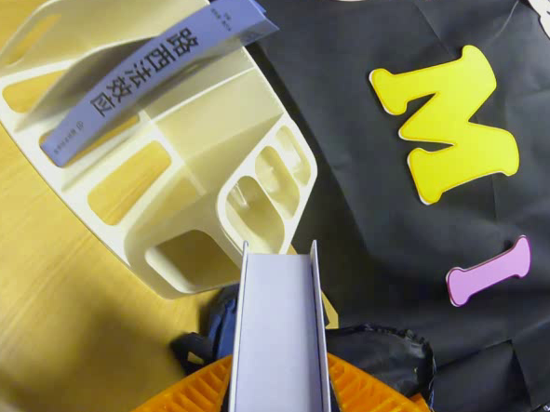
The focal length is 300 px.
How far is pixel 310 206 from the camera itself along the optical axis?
649mm

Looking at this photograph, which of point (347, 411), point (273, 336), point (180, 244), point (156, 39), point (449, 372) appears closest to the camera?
point (347, 411)

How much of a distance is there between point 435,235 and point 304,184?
0.442 m

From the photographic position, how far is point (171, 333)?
11.34 inches

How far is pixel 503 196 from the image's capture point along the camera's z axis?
0.567m

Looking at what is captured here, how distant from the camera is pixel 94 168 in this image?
0.291m

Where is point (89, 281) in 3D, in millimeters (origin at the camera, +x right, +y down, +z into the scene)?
(-181, 77, 235)

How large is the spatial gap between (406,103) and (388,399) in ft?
1.932

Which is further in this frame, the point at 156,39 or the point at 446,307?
the point at 446,307

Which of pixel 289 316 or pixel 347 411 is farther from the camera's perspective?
pixel 289 316

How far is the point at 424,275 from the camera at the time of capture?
66.1cm

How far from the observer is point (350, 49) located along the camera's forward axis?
482 mm

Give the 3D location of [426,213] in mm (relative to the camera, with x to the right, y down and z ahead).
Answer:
(349, 12, 614)

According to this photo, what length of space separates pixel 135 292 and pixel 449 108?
655mm

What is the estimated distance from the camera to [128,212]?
0.312 metres

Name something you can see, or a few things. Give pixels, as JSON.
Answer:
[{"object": "bookshelf", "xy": [210, 167]}]

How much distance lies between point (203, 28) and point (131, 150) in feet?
0.798

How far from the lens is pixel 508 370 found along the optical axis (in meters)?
0.541
